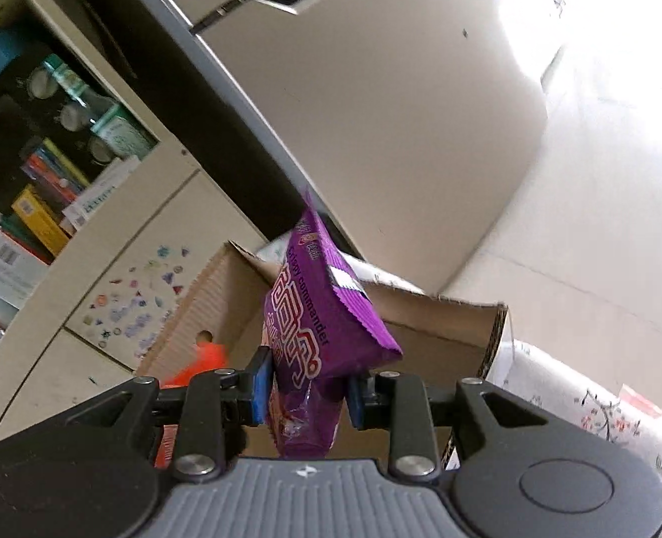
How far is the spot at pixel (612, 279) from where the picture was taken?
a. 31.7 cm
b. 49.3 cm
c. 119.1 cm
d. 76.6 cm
b
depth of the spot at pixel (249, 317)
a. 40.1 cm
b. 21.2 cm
a
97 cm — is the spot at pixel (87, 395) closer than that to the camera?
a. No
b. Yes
b
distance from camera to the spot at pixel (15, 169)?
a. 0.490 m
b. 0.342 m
b
